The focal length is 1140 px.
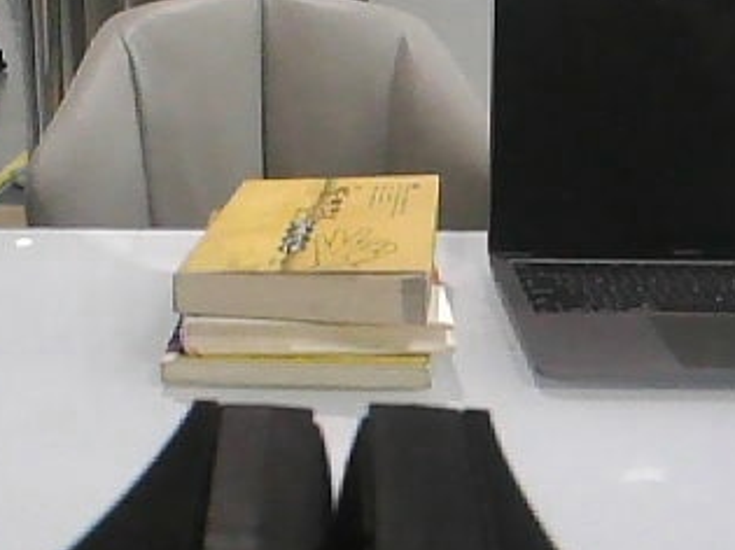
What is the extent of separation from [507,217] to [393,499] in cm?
75.8

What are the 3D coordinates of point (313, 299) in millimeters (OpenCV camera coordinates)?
(-30, 14, 642)

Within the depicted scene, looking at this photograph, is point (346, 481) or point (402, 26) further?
point (402, 26)

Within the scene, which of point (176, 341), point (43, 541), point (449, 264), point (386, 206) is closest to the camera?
point (43, 541)

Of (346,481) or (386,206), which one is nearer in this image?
(346,481)

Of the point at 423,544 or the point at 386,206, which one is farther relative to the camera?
the point at 386,206

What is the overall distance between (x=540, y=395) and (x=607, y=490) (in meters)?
0.10

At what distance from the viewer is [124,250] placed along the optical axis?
875mm

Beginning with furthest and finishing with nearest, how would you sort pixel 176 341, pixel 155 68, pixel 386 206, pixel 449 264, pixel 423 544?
pixel 155 68 > pixel 449 264 > pixel 386 206 > pixel 176 341 > pixel 423 544

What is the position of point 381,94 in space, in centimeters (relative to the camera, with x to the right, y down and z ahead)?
(1.5, -18.9, 118.6)

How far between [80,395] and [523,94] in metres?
0.39

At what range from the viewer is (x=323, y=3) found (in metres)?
1.19

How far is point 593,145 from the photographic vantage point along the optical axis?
839 mm

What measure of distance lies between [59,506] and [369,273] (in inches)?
8.18

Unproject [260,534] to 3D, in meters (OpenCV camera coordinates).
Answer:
(-0.009, 0.021, 0.094)

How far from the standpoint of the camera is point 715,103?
83.8 cm

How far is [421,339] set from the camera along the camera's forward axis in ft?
2.14

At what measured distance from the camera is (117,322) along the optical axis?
0.74 metres

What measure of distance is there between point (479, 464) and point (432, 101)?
1.08 meters

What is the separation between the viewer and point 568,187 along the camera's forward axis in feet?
2.77

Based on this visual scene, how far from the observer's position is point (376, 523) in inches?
3.71

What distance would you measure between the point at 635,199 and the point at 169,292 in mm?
347

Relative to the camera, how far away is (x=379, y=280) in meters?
0.63
